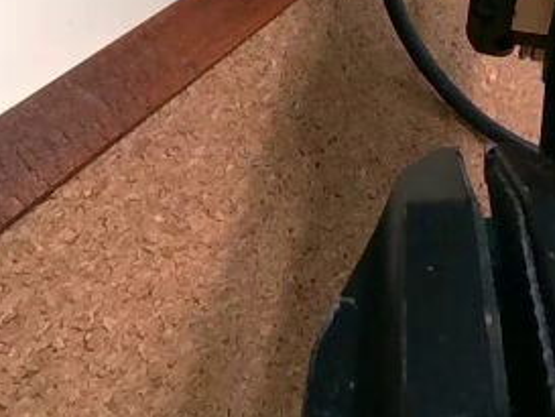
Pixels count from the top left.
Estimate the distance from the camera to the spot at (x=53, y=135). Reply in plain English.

Close to 160 mm.

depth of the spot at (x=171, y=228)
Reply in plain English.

169 mm or so.

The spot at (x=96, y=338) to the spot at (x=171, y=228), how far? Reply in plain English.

approx 27 mm

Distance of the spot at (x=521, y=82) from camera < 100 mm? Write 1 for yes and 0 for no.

0

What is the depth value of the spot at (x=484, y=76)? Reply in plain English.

248 mm, roughly.

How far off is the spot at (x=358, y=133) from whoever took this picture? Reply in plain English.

Maybe 208 mm.

